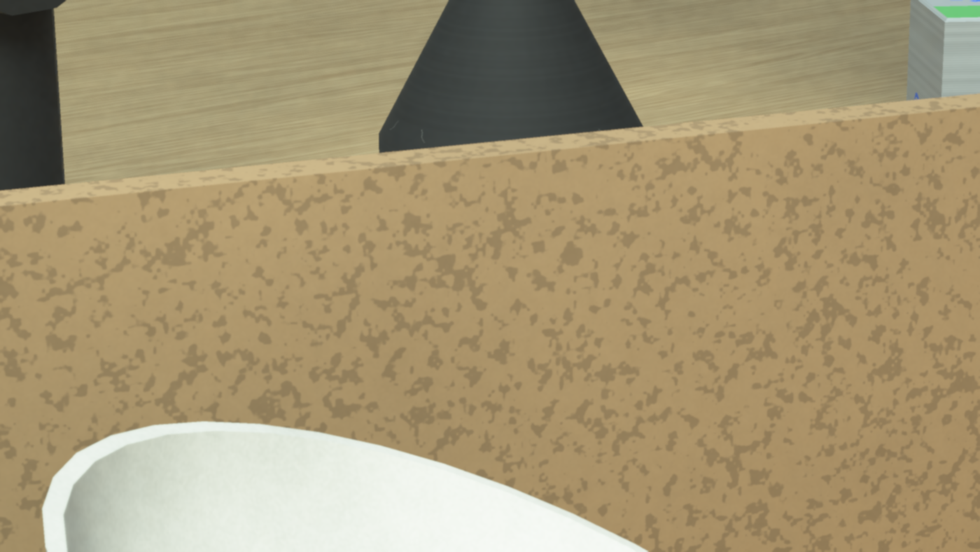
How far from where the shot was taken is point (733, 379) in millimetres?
479

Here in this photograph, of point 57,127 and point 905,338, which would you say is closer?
point 905,338

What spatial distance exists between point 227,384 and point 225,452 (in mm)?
56

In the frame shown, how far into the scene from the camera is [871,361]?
1.606ft

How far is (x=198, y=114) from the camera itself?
1.24 metres

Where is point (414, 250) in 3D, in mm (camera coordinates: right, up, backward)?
(-14, 5, -447)

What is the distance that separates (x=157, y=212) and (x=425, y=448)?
7.2 centimetres

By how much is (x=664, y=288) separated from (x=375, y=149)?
0.70 m

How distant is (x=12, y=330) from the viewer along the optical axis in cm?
42.4

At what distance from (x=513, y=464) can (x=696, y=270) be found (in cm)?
5.2

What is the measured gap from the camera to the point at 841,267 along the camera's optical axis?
0.48 m

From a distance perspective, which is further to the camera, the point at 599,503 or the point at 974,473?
the point at 974,473

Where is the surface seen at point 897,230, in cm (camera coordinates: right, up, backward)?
(8.2, 0.9, -48.3)

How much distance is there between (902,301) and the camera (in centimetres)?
48.8

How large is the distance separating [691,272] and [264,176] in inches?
3.51

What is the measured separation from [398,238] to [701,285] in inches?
2.54

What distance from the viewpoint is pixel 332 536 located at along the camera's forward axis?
0.40m

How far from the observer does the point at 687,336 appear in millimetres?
473

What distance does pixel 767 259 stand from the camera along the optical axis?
18.68 inches

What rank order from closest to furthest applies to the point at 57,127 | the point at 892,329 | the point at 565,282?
the point at 565,282
the point at 892,329
the point at 57,127

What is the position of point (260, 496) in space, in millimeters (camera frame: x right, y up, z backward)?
(-38, -36, -391)

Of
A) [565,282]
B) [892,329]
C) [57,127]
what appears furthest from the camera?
[57,127]
